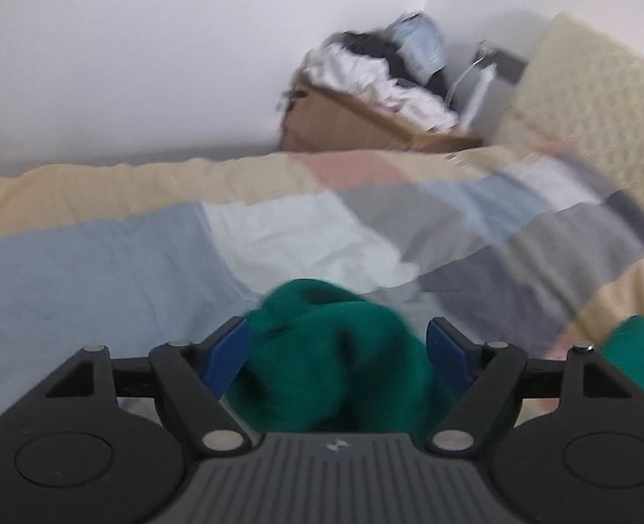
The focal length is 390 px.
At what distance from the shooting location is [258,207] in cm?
40.6

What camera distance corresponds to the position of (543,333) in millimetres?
385

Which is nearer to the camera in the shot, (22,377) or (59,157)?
(22,377)

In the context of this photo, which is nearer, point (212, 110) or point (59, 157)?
point (59, 157)

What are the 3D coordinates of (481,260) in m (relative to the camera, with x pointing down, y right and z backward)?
(0.000, 0.200, -0.464)

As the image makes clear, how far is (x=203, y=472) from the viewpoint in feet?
0.18

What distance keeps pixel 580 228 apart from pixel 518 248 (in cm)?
16.0

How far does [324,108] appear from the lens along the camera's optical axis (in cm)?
99.4

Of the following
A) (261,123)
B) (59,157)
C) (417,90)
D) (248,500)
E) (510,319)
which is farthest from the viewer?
(261,123)

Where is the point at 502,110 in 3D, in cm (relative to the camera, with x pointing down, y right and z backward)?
(-44.5, 53.5, -100.8)

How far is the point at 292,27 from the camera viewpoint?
93.5 cm

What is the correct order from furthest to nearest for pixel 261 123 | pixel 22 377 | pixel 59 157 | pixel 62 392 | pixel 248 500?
pixel 261 123, pixel 59 157, pixel 22 377, pixel 62 392, pixel 248 500

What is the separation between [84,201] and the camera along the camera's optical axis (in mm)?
320

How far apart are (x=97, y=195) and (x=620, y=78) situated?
1.12 metres

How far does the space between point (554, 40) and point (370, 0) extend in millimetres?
573

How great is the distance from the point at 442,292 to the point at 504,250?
0.616 feet

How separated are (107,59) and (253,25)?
389 mm

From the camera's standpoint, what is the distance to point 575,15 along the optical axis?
31.34 inches

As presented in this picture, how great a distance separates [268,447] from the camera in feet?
0.20

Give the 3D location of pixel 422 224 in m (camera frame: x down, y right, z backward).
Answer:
(-0.047, 0.128, -0.486)

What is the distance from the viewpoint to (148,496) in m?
0.05

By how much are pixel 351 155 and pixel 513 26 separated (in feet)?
2.82
